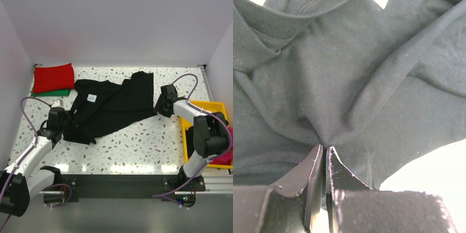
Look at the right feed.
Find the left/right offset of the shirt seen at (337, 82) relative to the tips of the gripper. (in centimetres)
It's 1.1 cm to the right.
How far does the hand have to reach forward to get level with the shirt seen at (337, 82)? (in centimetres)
The shirt seen at (337, 82) is 8.1 cm ahead.
